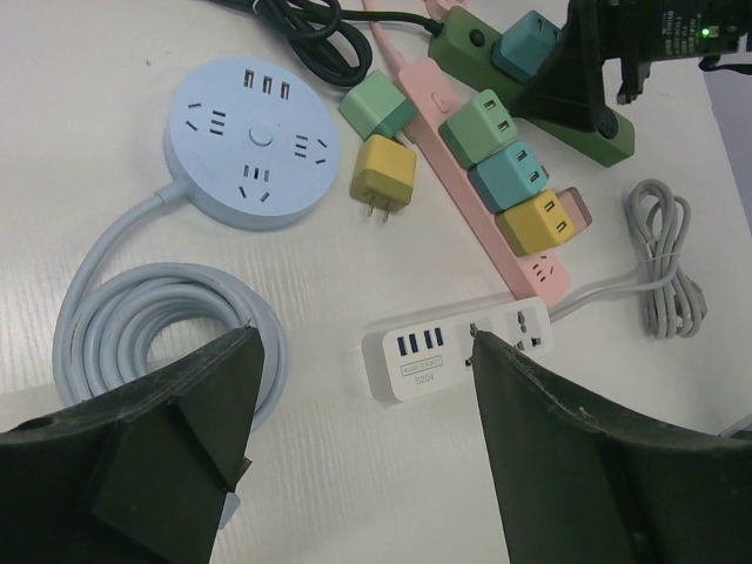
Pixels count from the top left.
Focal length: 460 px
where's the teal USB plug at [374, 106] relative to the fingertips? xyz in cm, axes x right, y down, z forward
[0.0, -14.8, 18.8]
